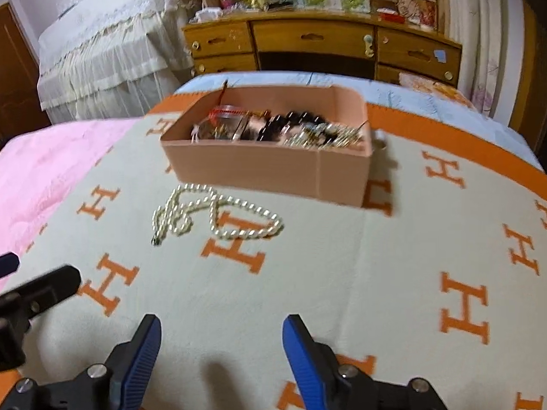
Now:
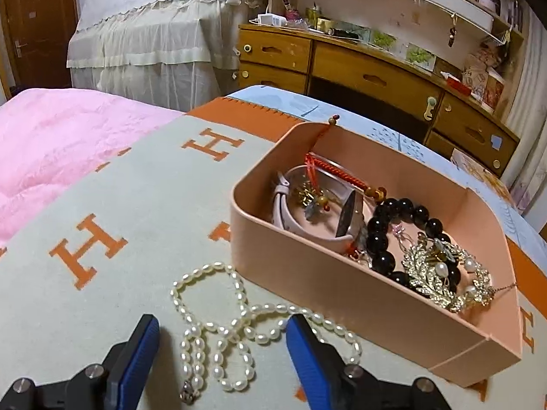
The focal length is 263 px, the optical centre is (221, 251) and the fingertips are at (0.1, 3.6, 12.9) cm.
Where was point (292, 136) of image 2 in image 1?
[200, 103]
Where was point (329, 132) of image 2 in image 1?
[225, 93]
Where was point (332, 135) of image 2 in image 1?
[229, 94]
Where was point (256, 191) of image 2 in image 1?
[179, 136]
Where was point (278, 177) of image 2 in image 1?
[193, 126]
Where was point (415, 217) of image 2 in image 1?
[302, 120]
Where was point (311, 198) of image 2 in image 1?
[218, 133]
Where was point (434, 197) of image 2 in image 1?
[316, 103]
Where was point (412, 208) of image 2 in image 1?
[299, 116]
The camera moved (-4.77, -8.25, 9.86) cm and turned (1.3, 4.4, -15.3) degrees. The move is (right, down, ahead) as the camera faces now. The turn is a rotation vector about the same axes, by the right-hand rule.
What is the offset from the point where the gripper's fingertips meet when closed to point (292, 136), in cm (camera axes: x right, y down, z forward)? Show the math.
Match in image 1: (200, 103)
Lens distortion: large, but it mostly cancels out here
Without the rotation = (200, 103) rotated by (-1.3, -4.4, 15.3) degrees = (219, 107)
Shift in x = 219 − 292 = -73 px
Pixels from centre = 219 − 221 = -2 px
Depth = (focal length × move right − pixels from centre × move ahead) / shift = (263 × (-4.77) − (-2) × 9.86) / (-73) = (-1254.51 − (-19.72)) / (-73) = -1234.79 / (-73) = 16.9 cm
Right of the camera ≈ 5.0 cm
Down from the camera ≈ -8.1 cm
From the fingertips = (right, down, depth) − fingertips = (5.0, -8.1, 16.9) − (0.1, 3.6, 12.9) = (4.9, -11.7, 4.0) cm
Would closing now pinch that exact spot? no
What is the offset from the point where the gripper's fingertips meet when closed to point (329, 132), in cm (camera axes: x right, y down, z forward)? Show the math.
Match in image 1: (225, 93)
Lens distortion: large, but it mostly cancels out here
Without the rotation = (225, 93) rotated by (-1.3, -4.4, 15.3) degrees = (245, 105)
Shift in x = 245 − 329 = -84 px
Pixels from centre = 245 − 221 = 24 px
Depth = (focal length × move right − pixels from centre × move ahead) / shift = (263 × (-4.77) − 24 × 9.86) / (-84) = (-1254.51 − 236.64) / (-84) = -1491.15 / (-84) = 17.8 cm
Right of the camera ≈ 8.3 cm
Down from the camera ≈ -9.3 cm
From the fingertips = (right, down, depth) − fingertips = (8.3, -9.3, 17.8) − (0.1, 3.6, 12.9) = (8.2, -12.9, 4.9) cm
Would closing now pinch that exact spot? no
